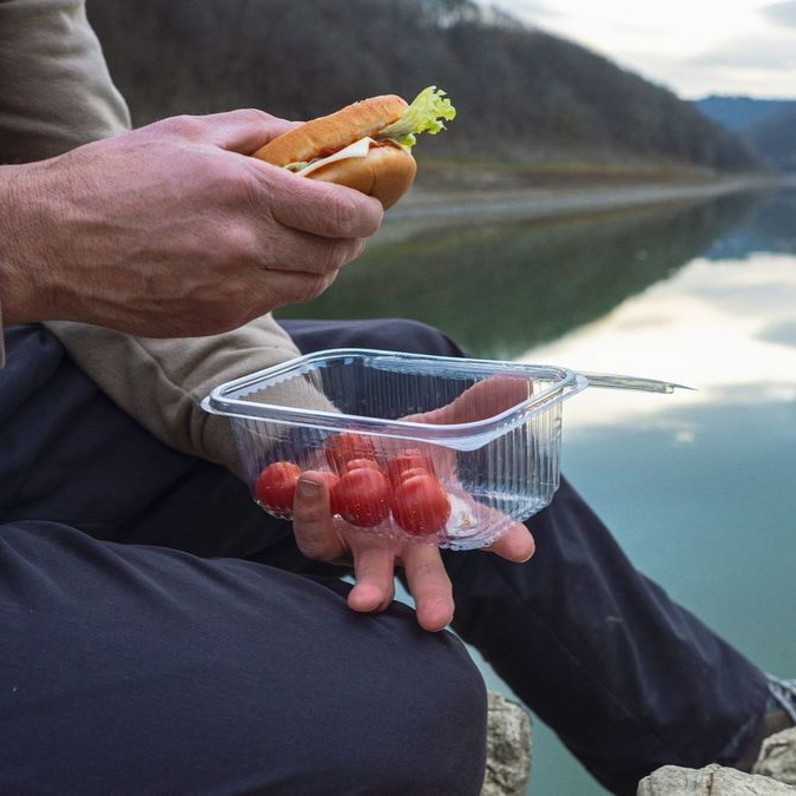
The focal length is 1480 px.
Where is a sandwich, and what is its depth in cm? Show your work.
Location: (363, 143)
Endpoints: (255, 156), (454, 117)
Apparent size = √((454 - 255)² + (156 - 117)²) = 203 px
Physical size ≈ 8.4 cm
Depth = focal length × physical size / apparent size = 1480 × 8.4 / 203 = 61.2 cm
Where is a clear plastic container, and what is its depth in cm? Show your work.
Location: (406, 434)
Endpoints: (202, 403), (669, 392)
Apparent size = √((669 - 202)² + (403 - 392)²) = 467 px
Physical size ≈ 19.3 cm
Depth = focal length × physical size / apparent size = 1480 × 19.3 / 467 = 61.2 cm
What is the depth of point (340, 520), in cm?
60.2
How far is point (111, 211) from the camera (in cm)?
53.2
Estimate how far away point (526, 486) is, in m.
0.615
